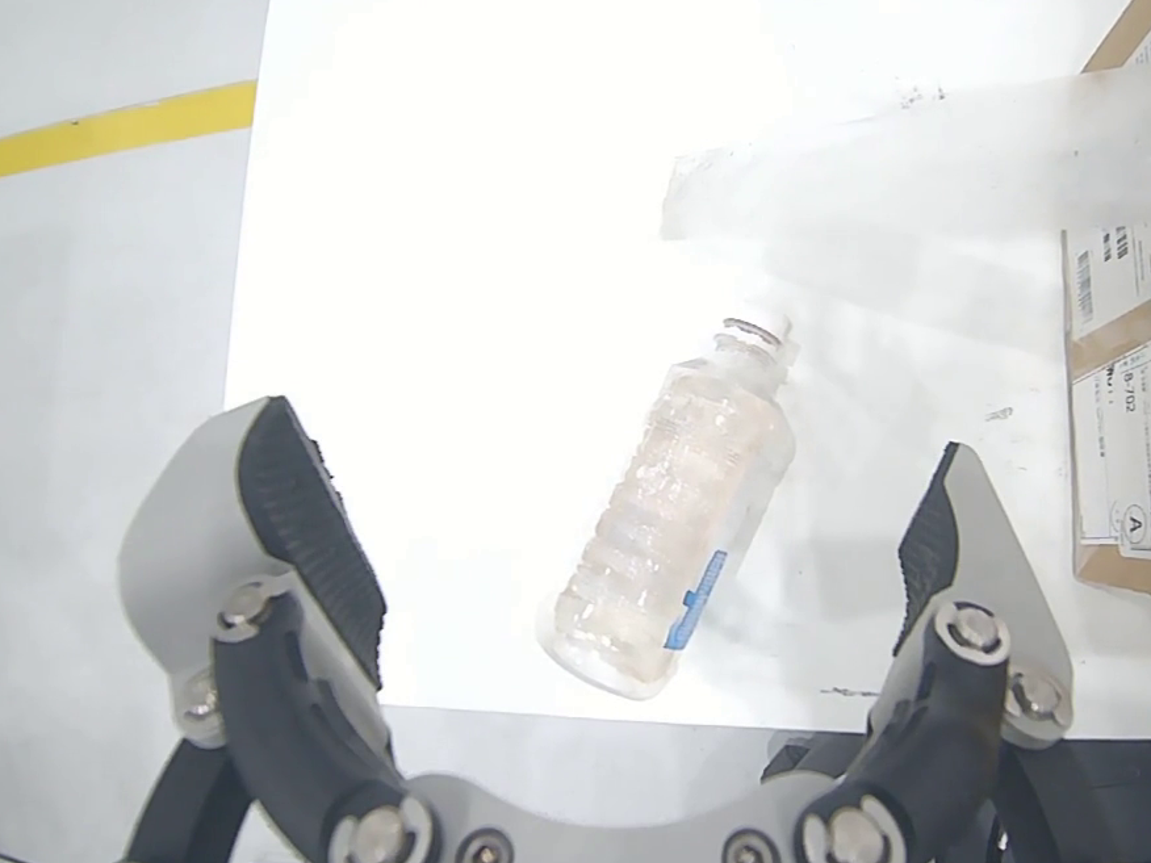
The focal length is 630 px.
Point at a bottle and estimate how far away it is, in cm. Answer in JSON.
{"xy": [685, 511], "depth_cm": 26.2}
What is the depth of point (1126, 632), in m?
0.274
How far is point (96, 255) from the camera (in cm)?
116.4
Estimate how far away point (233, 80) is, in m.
1.165
